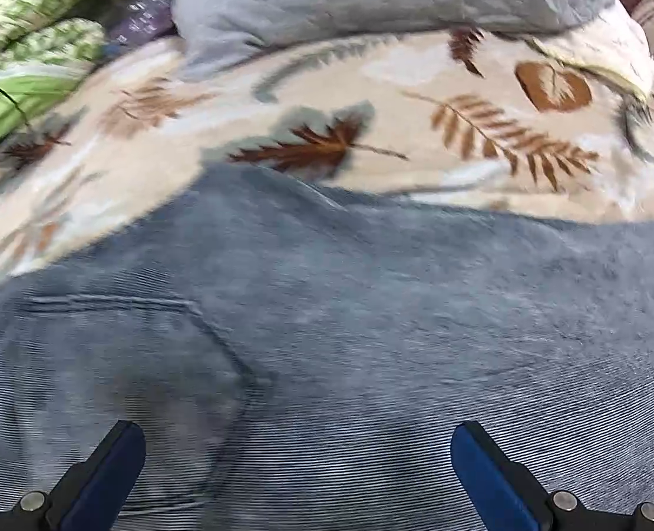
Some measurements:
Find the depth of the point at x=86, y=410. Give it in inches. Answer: approx. 5.0 inches
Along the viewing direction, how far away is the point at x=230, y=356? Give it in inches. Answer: approx. 6.0 inches
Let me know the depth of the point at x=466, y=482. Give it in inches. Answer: approx. 3.4 inches
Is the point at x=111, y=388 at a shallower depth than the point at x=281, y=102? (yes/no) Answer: yes
